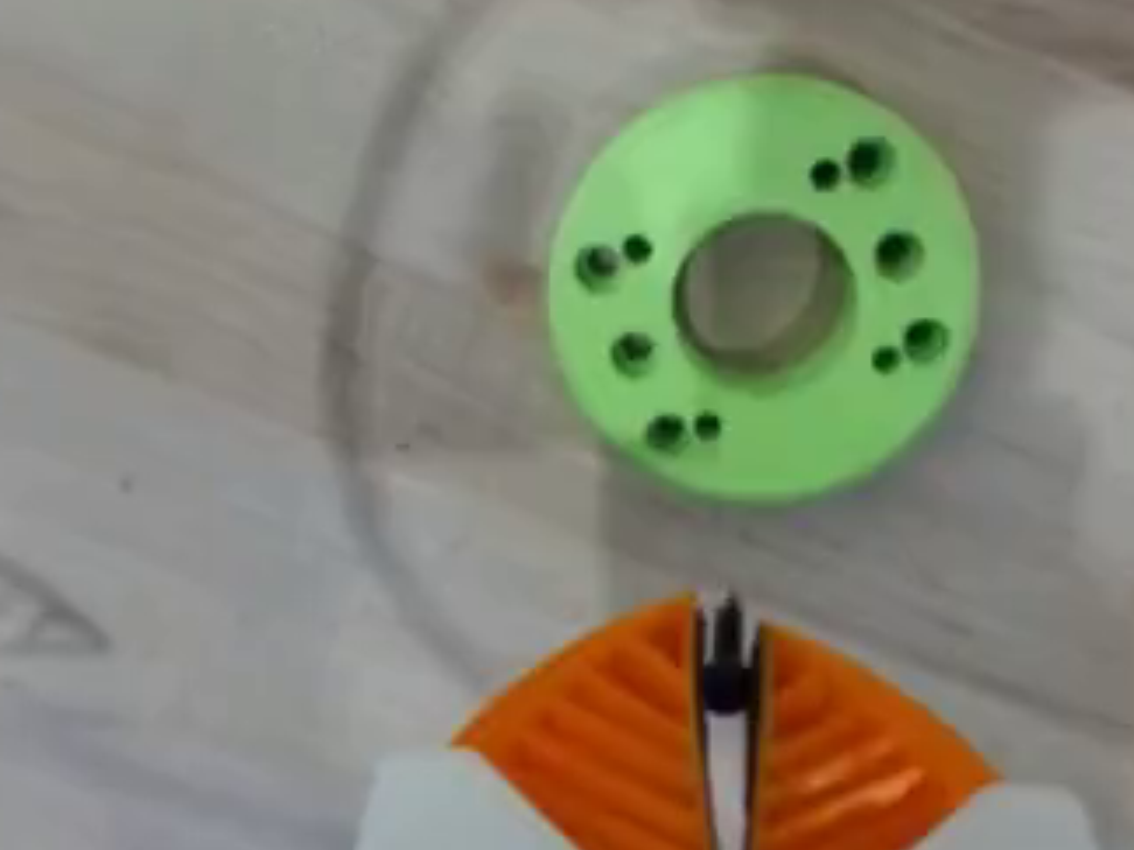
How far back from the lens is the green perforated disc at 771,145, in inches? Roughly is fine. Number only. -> 10
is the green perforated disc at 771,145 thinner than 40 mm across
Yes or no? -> No
